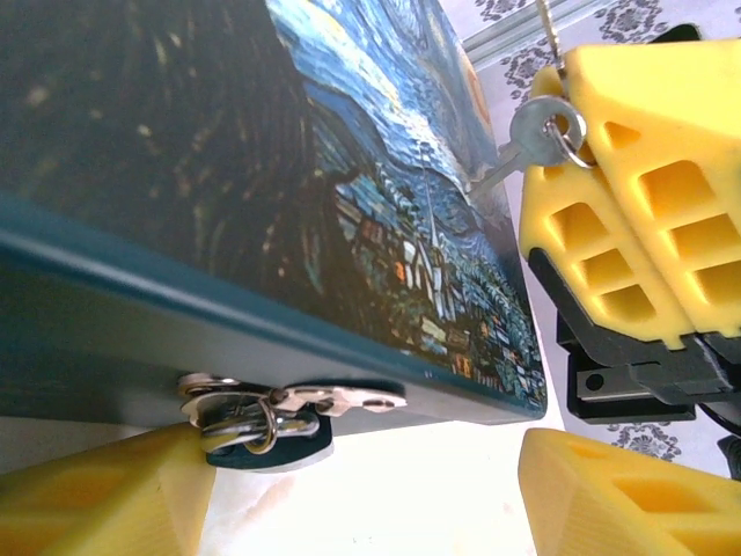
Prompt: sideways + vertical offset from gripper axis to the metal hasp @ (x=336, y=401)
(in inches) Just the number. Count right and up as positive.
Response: (-0.2, 1.1)

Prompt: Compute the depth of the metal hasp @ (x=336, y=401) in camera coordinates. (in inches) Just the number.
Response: 2.6

